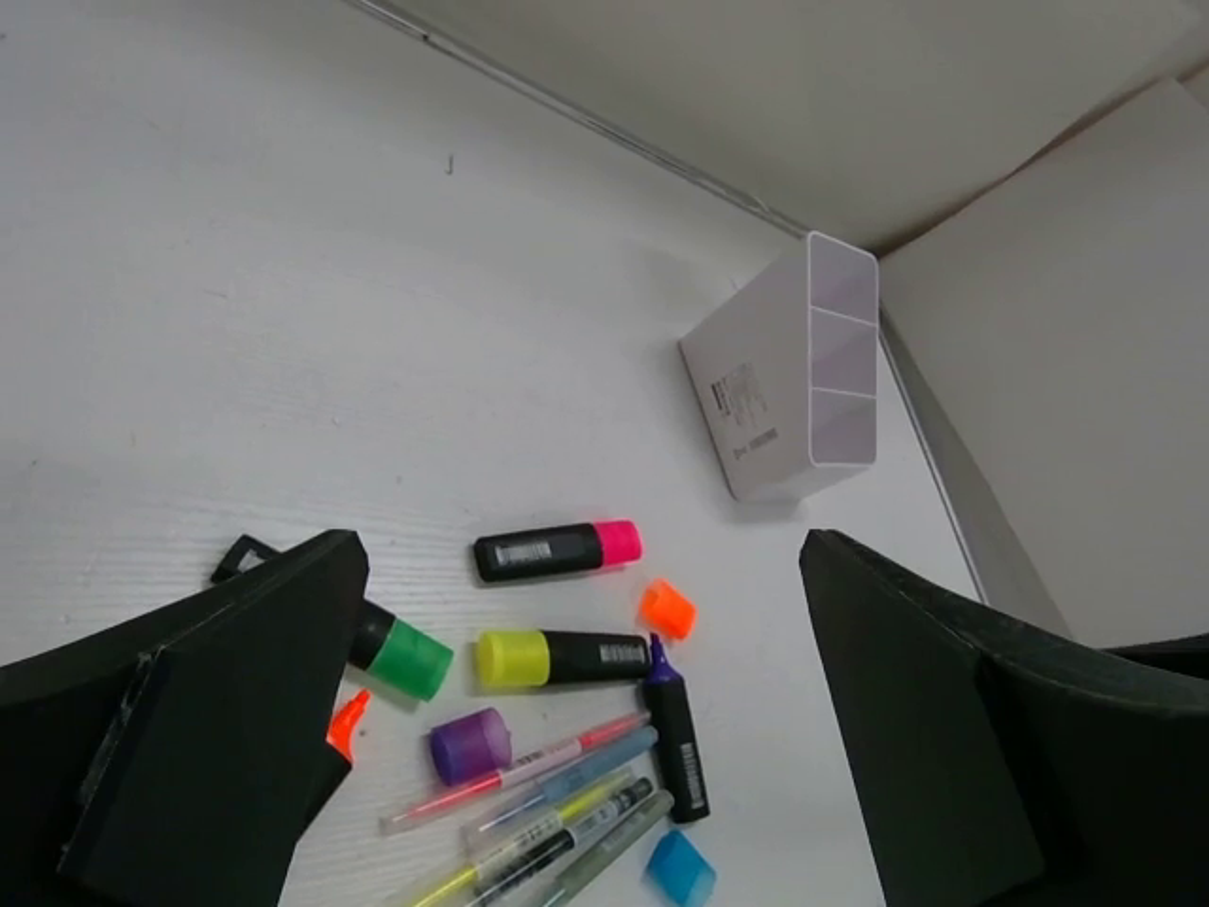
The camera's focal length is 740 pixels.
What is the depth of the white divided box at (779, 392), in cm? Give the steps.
Real size ≈ 17.2 cm
Opposite edges: (779, 257), (779, 499)
Apparent size = 499 - 257 = 242 px
Distance = focal length * real size / apparent size = 740 * 17.2 / 242 = 52.6 cm
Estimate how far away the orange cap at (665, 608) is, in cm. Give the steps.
Real size ≈ 3.6 cm
Opposite edges: (644, 591), (691, 630)
Apparent size = sqrt((691 - 644)^2 + (630 - 591)^2) = 61 px
Distance = focal length * real size / apparent size = 740 * 3.6 / 61 = 43.7 cm
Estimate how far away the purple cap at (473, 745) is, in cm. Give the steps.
Real size ≈ 3.4 cm
Opposite edges: (433, 761), (507, 732)
Apparent size = sqrt((507 - 433)^2 + (761 - 732)^2) = 79 px
Distance = focal length * real size / apparent size = 740 * 3.4 / 79 = 31.8 cm
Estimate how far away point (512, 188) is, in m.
0.533
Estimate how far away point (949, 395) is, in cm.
86.1
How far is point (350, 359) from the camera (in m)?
0.382
